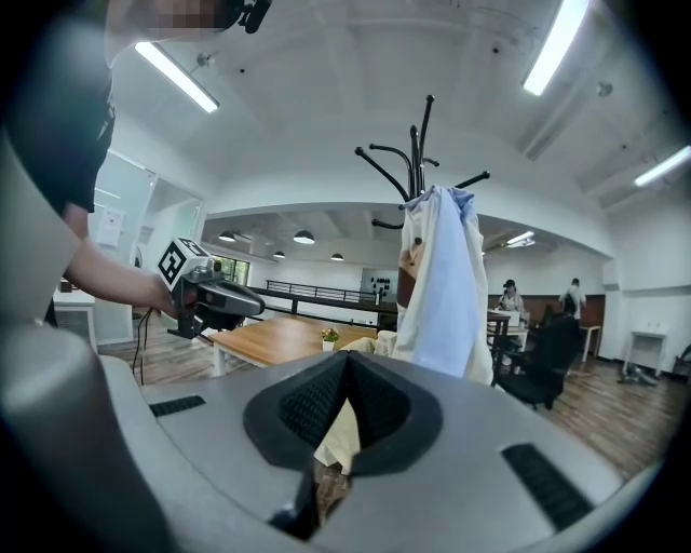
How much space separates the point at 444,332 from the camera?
7.64 inches

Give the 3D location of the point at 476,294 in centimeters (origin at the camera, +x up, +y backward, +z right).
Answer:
(-3.1, -20.9, 19.6)

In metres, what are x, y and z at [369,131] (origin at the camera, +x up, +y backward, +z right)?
(2.035, -1.876, 0.316)

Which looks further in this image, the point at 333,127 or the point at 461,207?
the point at 333,127

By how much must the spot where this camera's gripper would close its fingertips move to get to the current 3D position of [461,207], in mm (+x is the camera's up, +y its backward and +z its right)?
(181, -160, 228)

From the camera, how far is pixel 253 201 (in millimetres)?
2117

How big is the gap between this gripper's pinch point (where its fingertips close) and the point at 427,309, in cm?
15.6

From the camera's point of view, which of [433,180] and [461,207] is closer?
[461,207]

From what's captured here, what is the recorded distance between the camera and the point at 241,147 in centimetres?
220.5

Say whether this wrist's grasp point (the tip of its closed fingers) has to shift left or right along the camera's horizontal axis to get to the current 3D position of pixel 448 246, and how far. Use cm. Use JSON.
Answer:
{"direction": "right", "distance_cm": 16.1}

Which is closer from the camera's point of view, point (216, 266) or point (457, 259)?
point (457, 259)

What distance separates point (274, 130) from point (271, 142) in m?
0.211

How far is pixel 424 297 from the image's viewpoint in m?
0.217

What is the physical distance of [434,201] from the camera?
0.267 metres

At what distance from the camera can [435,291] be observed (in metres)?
0.210

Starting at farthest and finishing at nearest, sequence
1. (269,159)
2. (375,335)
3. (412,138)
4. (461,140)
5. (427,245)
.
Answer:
(269,159)
(461,140)
(375,335)
(412,138)
(427,245)

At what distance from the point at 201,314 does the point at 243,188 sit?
9.363ft

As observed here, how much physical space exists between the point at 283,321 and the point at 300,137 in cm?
265.3

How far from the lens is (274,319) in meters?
1.454

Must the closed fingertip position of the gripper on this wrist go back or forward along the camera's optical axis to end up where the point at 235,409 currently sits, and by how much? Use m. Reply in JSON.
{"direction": "back", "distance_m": 0.067}

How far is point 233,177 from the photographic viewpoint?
2.296 meters

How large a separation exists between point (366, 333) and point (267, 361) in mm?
922

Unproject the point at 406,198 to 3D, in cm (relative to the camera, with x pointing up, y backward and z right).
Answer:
(20.8, -41.1, 16.2)

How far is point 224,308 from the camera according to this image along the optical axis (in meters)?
0.216

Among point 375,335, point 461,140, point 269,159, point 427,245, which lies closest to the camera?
point 427,245

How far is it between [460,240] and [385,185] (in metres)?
1.841

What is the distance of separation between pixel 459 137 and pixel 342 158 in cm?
175.1
